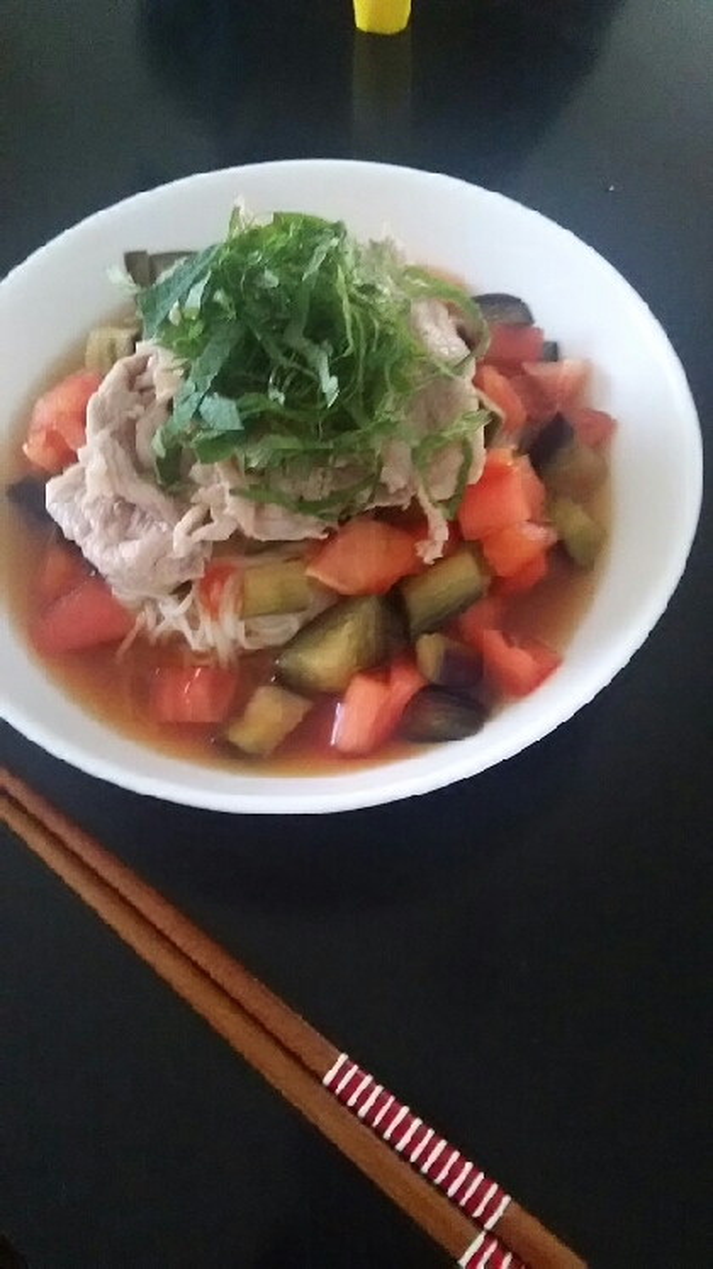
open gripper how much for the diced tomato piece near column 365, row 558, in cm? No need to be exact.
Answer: Looks like 2 centimeters.
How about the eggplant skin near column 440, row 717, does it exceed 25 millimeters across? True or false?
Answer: False
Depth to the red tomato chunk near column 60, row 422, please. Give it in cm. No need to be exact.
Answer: 51 centimeters, roughly.
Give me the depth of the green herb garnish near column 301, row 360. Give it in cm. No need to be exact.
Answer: The depth is 45 centimeters.
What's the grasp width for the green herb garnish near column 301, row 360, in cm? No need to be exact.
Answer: It's about 9 centimeters across.
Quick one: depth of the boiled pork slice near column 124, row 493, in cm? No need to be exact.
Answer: The camera is 48 centimeters from the boiled pork slice near column 124, row 493.
